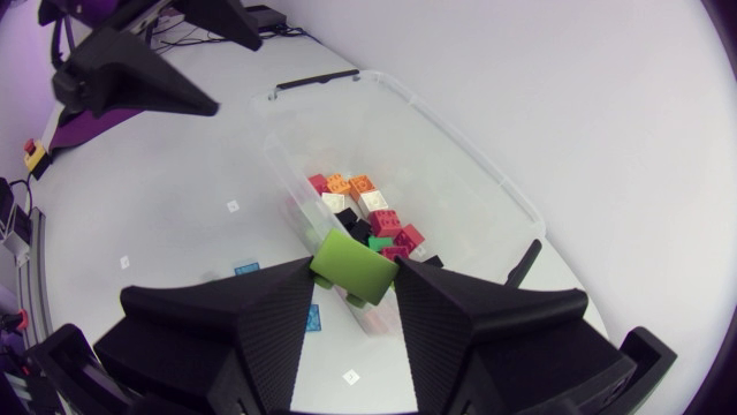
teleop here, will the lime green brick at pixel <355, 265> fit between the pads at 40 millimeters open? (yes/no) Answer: yes
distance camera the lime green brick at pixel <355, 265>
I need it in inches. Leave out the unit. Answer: 3.9
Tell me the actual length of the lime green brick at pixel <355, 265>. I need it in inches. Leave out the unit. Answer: 1.2
